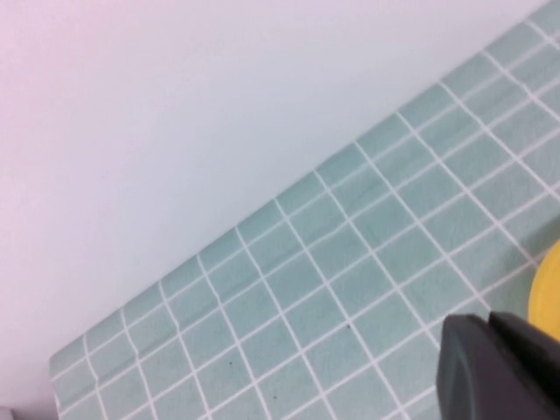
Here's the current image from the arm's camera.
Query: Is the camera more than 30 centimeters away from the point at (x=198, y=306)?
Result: Yep
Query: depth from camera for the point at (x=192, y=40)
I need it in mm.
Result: Around 364 millimeters.
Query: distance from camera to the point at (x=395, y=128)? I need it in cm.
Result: Its depth is about 54 centimeters.
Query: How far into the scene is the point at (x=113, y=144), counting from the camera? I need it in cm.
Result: The point at (x=113, y=144) sits about 40 centimeters away.
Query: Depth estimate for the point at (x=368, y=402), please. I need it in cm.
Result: The point at (x=368, y=402) sits about 43 centimeters away.
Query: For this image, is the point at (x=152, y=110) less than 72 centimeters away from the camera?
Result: Yep
